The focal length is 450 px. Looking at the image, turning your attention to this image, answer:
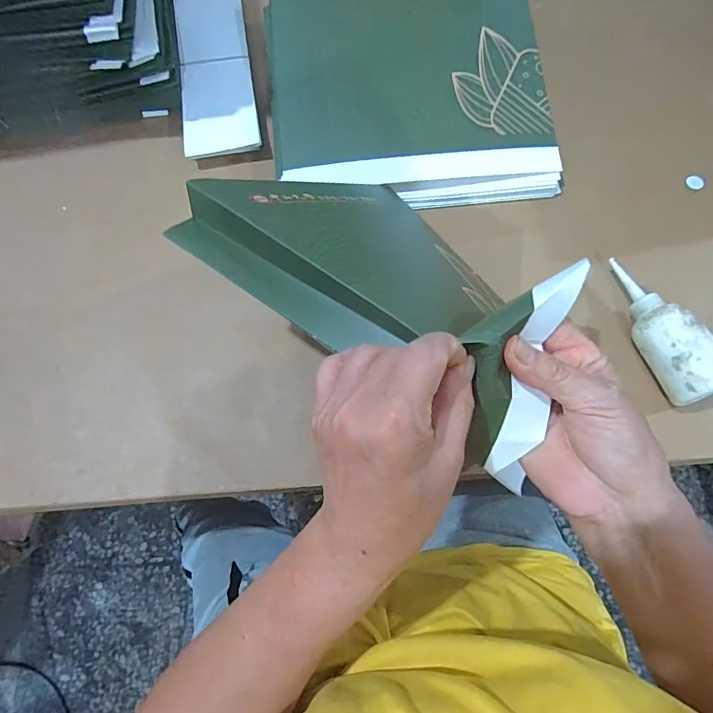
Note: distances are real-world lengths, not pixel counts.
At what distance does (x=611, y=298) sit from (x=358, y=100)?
0.378 m

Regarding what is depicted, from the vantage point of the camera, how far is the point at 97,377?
481 millimetres

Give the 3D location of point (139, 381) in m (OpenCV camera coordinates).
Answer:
(-0.229, 0.027, 0.479)

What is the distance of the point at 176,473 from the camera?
0.443 meters

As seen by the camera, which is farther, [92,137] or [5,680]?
[5,680]

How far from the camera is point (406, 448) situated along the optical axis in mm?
197

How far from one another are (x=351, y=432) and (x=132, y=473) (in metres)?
0.334

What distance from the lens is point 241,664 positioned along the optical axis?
0.233 meters

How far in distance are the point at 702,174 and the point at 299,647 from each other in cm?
66.2

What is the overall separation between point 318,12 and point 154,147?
263mm

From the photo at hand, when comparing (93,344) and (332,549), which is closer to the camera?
(332,549)

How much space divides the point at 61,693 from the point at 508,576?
3.526 ft

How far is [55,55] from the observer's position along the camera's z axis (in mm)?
491

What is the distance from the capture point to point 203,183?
34.8cm

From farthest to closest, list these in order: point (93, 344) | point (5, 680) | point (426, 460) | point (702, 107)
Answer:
point (5, 680)
point (702, 107)
point (93, 344)
point (426, 460)

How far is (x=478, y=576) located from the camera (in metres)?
0.367

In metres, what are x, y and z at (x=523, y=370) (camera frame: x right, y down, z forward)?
(0.091, 0.008, 0.245)

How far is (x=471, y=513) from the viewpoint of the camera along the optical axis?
48.5 centimetres

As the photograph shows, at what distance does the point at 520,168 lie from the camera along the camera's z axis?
0.537 meters

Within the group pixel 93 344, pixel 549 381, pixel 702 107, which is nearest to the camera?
pixel 549 381

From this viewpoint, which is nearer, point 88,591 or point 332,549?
point 332,549

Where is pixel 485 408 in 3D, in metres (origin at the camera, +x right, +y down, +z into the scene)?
(0.073, 0.030, 0.255)

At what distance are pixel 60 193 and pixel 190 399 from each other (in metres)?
0.324
